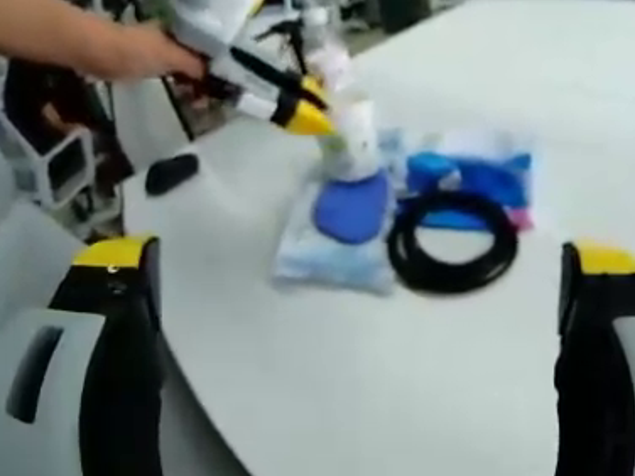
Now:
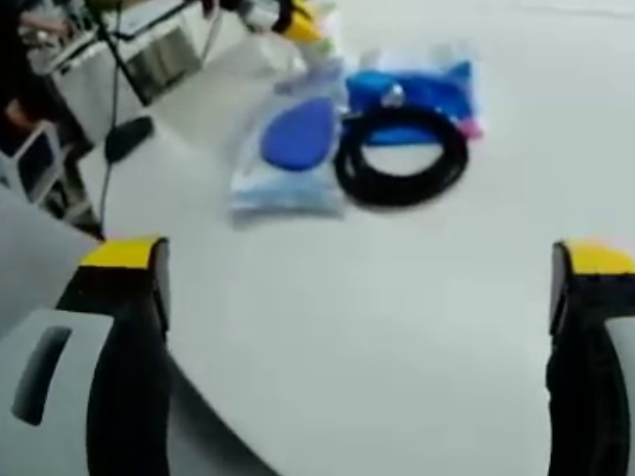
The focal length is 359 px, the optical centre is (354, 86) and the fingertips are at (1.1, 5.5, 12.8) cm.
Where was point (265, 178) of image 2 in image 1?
[316, 247]
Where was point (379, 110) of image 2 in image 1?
[435, 193]
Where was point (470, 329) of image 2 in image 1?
[500, 414]
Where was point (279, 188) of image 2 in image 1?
[329, 260]
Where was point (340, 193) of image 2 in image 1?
[390, 273]
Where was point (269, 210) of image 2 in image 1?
[317, 280]
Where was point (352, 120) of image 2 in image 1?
[407, 200]
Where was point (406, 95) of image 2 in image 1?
[463, 180]
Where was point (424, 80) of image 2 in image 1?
[483, 166]
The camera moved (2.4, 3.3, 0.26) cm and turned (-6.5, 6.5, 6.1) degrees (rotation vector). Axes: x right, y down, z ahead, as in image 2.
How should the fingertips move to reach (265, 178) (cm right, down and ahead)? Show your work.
Same point in image 1: (316, 247)
Lens distortion: too large to triangulate
Depth by eye ≈ 31.0 cm
Right of the camera ≈ -8.0 cm
Down from the camera ≈ 8.3 cm
Offset = (right, down, depth) − fingertips = (-8.0, 8.3, 31.0) − (1.1, 5.5, 12.8) = (-9.1, 2.8, 18.2) cm
Between the fingers? no
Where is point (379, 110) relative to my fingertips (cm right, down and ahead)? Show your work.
Same point in image 1: (435, 193)
Lens distortion: too large to triangulate
Depth by eye ≈ 32.6 cm
Right of the camera = (x − centre x) × depth ÷ focal length = (379 − 354) × 32.6 ÷ 359 = 2.3 cm
Down from the camera = (y − centre y) × depth ÷ focal length = (110 − 86) × 32.6 ÷ 359 = 2.2 cm
Offset = (right, down, depth) − fingertips = (2.3, 2.2, 32.6) − (1.1, 5.5, 12.8) = (1.2, -3.3, 19.8) cm
Between the fingers? no
